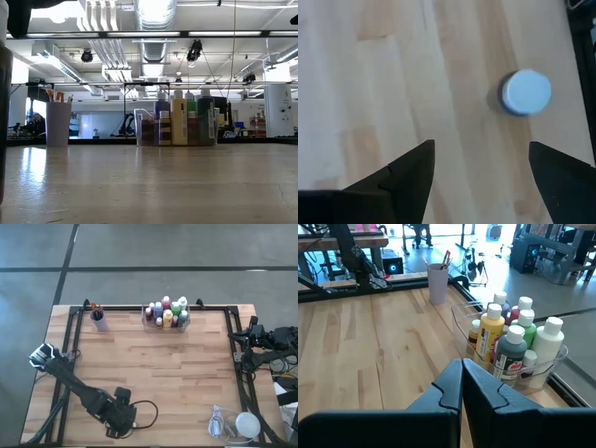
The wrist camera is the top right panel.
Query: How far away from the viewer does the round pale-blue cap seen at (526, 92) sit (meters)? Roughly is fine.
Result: The round pale-blue cap seen at (526, 92) sits about 0.12 m away.
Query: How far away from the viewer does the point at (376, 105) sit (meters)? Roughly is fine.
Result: The point at (376, 105) sits about 0.23 m away.
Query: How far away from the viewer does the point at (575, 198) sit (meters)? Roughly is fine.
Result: The point at (575, 198) sits about 0.07 m away.
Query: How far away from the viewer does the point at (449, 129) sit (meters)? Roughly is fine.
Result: The point at (449, 129) sits about 0.22 m away.
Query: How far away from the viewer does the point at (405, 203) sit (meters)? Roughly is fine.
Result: The point at (405, 203) sits about 0.07 m away.
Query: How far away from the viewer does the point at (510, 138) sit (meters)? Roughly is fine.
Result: The point at (510, 138) sits about 0.22 m away.
